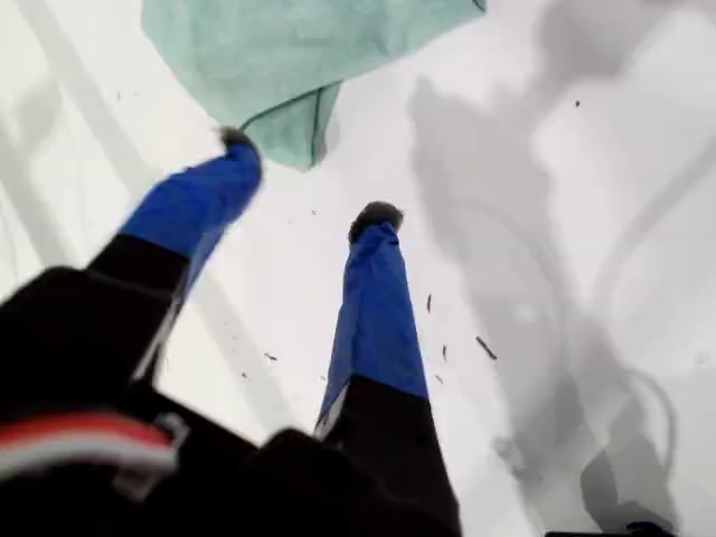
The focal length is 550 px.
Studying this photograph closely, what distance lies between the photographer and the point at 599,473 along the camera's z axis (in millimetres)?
282

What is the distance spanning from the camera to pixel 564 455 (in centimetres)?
29.0

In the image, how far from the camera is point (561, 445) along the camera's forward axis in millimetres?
290

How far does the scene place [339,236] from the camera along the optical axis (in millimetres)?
356
